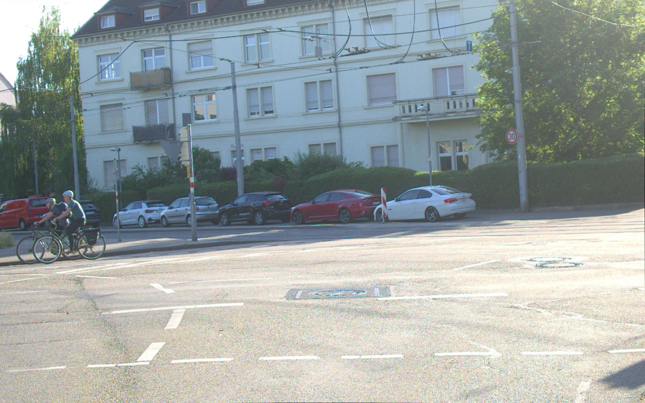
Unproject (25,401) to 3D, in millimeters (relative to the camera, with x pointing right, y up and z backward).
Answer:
(-2071, -1427, -8081)

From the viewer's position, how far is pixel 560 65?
153 ft

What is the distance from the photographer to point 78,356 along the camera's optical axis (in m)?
10.1

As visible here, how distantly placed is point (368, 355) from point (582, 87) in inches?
1534

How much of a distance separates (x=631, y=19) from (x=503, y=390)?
41794 mm

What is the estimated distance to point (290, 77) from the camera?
242 ft

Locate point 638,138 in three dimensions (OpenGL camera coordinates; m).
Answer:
(13.60, 2.49, -49.14)

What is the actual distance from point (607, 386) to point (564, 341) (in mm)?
1934

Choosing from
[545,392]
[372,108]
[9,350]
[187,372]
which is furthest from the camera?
[372,108]

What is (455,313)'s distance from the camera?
1199 centimetres

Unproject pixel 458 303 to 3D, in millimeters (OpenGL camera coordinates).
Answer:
(1538, -1173, -12851)

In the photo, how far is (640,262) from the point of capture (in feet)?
55.9

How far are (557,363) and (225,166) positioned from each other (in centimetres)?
5499

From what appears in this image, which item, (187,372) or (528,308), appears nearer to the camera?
(187,372)

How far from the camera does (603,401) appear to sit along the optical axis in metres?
7.61

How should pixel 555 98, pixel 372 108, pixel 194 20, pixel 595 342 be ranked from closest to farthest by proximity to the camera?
1. pixel 595 342
2. pixel 555 98
3. pixel 372 108
4. pixel 194 20

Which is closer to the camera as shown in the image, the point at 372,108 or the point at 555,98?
the point at 555,98

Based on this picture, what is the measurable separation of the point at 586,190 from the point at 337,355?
35367 mm

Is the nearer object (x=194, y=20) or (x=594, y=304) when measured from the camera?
(x=594, y=304)

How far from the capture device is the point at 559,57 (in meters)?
48.3

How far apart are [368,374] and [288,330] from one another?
8.07 feet

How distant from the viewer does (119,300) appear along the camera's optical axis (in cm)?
1463

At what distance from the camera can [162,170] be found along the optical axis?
225ft
